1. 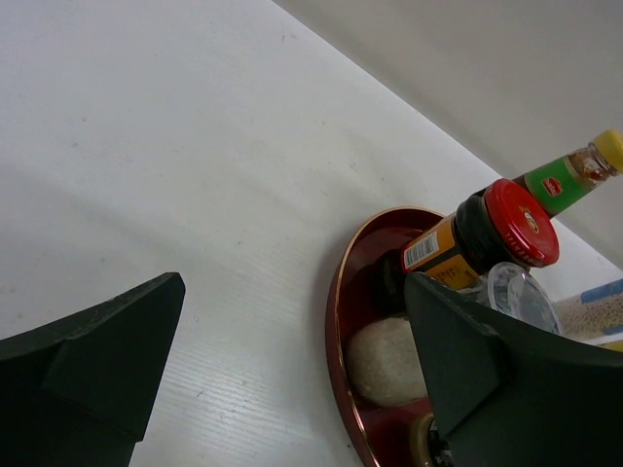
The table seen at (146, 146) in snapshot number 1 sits 285 mm from the camera.
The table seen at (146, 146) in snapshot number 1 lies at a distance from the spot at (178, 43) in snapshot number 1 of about 137 mm.
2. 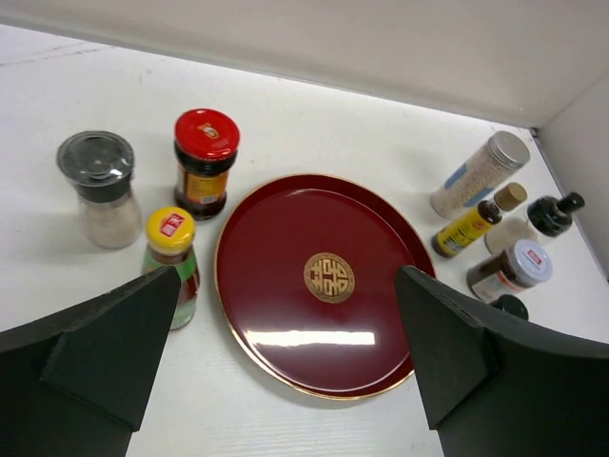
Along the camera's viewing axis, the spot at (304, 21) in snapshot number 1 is 525 mm out.
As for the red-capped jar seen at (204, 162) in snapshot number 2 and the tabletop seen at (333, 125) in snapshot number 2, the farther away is the tabletop.
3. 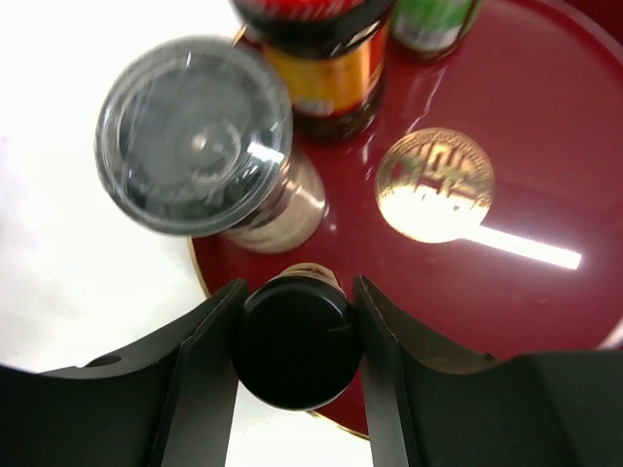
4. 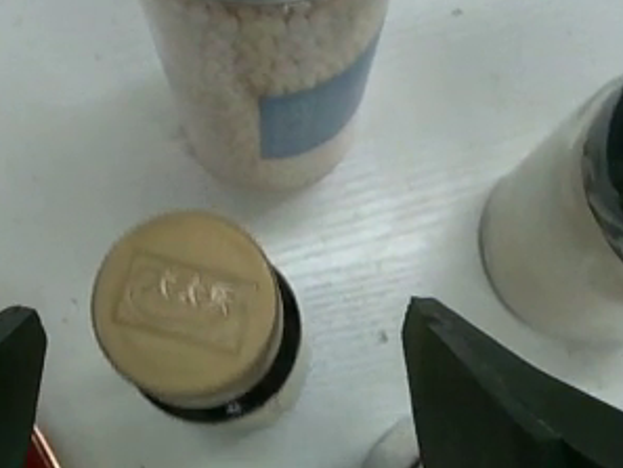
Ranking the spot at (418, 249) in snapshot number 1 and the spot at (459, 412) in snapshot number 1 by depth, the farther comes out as the spot at (418, 249) in snapshot number 1.
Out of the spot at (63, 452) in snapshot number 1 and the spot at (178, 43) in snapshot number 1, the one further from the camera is the spot at (178, 43) in snapshot number 1.
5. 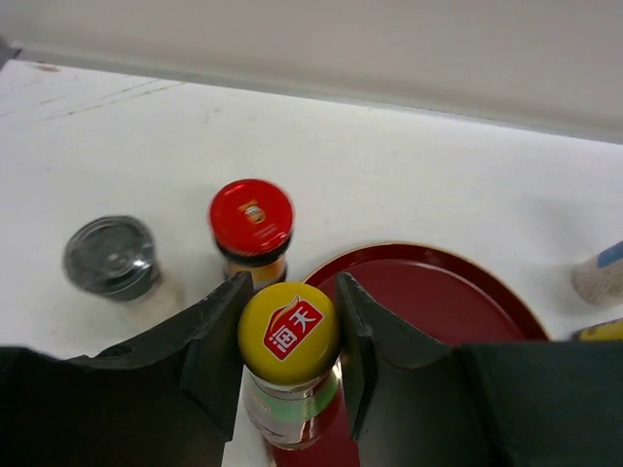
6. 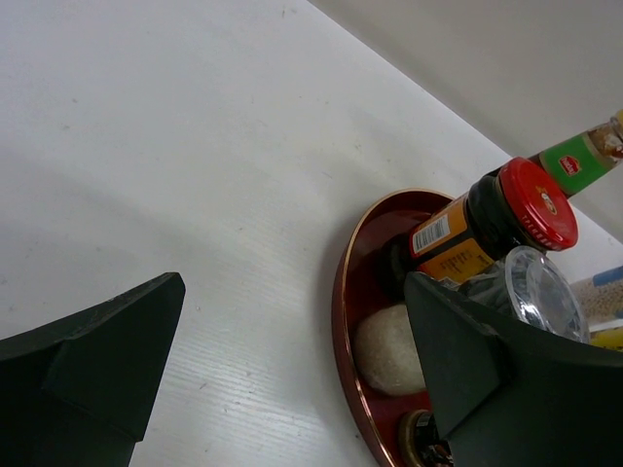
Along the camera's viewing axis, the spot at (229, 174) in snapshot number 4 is 265 mm out.
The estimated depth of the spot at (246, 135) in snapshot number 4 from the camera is 219 mm.
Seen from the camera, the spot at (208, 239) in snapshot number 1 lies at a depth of 276 mm.
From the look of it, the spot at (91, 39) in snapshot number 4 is 288 mm from the camera.
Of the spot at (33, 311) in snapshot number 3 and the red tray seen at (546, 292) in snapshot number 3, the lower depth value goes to the red tray seen at (546, 292) in snapshot number 3.
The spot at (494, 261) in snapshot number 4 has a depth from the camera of 268 mm.
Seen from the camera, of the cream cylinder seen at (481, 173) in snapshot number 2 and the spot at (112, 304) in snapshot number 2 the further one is the cream cylinder seen at (481, 173) in snapshot number 2.
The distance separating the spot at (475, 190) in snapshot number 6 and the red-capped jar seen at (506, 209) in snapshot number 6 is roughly 31 mm.
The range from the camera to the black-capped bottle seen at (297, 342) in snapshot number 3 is 117 mm.
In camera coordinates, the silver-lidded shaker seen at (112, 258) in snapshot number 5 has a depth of 268 mm.
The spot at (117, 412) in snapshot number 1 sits 99 mm from the camera.
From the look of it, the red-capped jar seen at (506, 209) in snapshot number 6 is 227 mm from the camera.
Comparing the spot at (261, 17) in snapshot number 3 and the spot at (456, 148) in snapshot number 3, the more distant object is the spot at (456, 148) in snapshot number 3.
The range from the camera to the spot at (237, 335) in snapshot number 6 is 240 mm.
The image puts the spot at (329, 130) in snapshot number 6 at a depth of 385 mm.
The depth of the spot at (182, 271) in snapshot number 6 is 240 mm.
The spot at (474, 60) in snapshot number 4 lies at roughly 292 mm from the camera.
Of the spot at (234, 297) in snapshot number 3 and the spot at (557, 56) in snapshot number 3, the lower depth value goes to the spot at (234, 297) in snapshot number 3.
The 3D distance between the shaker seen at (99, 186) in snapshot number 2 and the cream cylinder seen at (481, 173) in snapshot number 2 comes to 478 mm.
